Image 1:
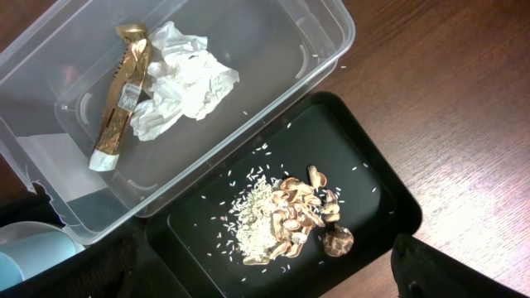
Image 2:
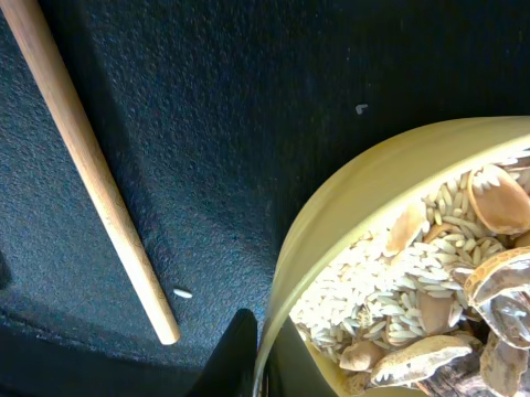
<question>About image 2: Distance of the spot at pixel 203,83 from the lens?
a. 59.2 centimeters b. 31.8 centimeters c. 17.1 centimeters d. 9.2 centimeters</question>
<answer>d</answer>
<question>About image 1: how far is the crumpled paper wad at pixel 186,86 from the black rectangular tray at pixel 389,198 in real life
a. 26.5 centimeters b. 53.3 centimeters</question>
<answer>a</answer>
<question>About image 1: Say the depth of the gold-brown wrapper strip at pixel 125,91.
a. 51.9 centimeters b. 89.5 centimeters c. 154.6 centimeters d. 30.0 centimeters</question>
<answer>d</answer>
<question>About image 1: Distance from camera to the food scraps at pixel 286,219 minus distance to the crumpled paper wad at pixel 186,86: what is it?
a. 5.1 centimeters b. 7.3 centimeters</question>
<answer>a</answer>
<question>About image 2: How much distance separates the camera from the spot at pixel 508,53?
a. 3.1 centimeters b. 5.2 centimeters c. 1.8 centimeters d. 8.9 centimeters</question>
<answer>d</answer>
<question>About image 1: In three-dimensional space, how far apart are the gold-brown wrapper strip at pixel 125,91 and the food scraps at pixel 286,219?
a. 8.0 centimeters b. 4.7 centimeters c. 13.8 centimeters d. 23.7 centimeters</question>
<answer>d</answer>
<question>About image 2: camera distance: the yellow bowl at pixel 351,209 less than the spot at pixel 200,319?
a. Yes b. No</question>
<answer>a</answer>
